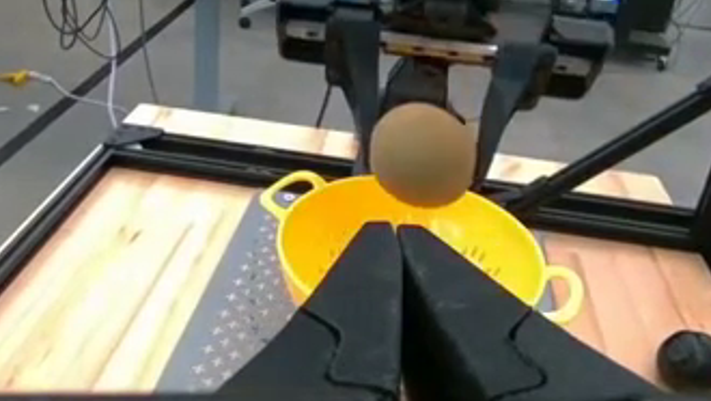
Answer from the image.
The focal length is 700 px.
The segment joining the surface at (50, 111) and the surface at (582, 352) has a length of 301 centimeters.
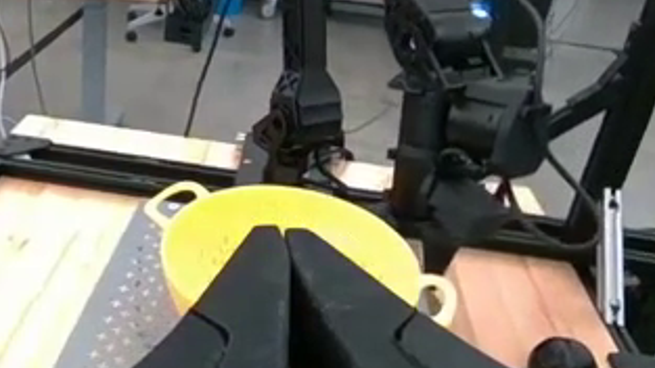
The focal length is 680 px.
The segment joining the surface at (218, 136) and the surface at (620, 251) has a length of 225 centimeters.
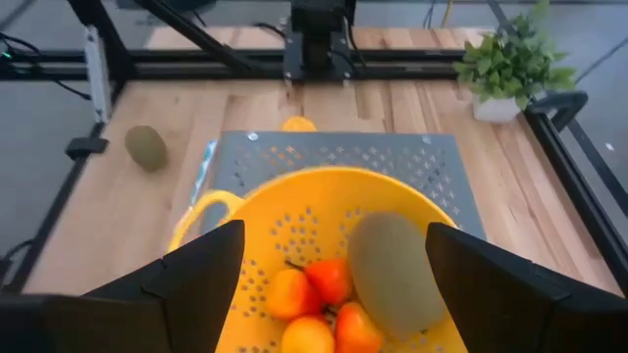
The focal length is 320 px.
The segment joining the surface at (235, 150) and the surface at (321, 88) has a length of 33 centimeters.
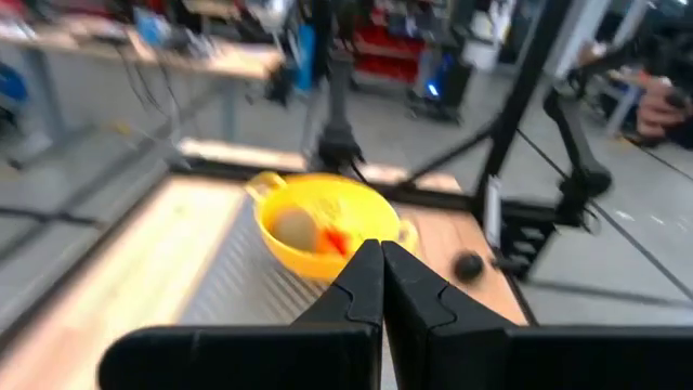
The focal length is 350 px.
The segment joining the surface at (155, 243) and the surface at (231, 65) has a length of 160 centimeters.
